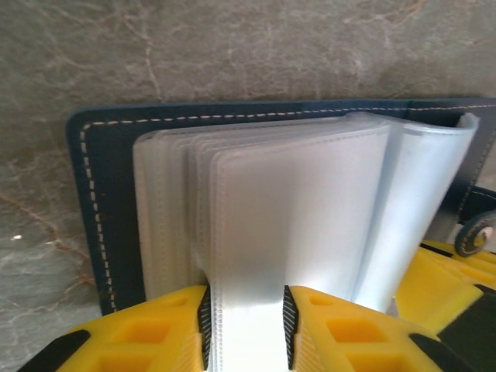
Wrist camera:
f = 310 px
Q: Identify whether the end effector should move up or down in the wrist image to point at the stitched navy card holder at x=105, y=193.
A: The gripper should go up.
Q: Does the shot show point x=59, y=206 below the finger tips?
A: No.
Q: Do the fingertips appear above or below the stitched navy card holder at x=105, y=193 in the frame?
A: In the frame, the fingertips are below the stitched navy card holder at x=105, y=193.
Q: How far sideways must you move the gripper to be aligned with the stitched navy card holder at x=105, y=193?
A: Probably 35 millimeters left.
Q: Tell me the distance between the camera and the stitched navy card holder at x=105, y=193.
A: The camera is 74 millimeters from the stitched navy card holder at x=105, y=193.
